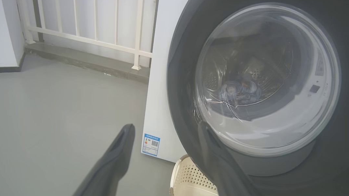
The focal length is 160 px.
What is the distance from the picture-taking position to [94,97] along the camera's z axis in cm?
100.0

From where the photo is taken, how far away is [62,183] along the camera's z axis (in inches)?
20.09

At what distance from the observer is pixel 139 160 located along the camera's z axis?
2.147 ft

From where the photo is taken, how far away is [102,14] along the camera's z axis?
44.77 inches

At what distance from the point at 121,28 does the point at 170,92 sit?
92.0 centimetres

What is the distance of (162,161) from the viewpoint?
2.200ft

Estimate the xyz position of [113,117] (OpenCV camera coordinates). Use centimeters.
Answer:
(-33.4, 11.0, 86.1)

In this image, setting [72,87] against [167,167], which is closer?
[167,167]

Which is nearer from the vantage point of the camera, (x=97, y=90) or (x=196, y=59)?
(x=196, y=59)

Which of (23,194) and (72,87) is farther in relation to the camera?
(72,87)

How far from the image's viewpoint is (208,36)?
1.380ft

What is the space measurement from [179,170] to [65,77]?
3.747ft

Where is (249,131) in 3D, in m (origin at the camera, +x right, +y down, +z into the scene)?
(0.258, 0.115, 0.544)

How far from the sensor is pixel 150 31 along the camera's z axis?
1134mm

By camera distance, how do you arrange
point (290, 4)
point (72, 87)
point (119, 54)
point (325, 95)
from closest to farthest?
point (290, 4)
point (325, 95)
point (72, 87)
point (119, 54)

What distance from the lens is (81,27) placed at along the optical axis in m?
1.220

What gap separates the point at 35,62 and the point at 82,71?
0.465 m

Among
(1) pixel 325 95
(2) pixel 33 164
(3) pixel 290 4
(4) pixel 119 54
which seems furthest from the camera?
(4) pixel 119 54

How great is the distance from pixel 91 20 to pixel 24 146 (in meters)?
0.977

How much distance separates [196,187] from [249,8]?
60.7cm

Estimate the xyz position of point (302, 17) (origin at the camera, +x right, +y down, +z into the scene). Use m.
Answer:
(0.291, -0.184, 0.354)

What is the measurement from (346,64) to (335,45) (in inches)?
2.12

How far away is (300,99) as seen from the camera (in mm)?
467
